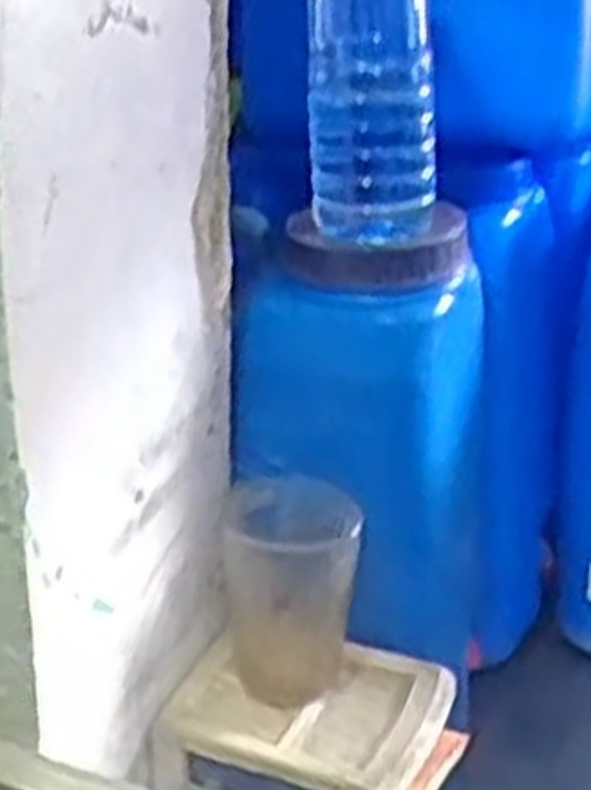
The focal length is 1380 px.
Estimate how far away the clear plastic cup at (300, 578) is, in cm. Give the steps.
Endpoints: (291, 474), (291, 709)
Real size ≈ 15.4 cm
Size in the image = 709 − 474 = 235 px
Distance = focal length × real size ÷ size in the image = 1380 × 15.4 ÷ 235 = 90.4 cm
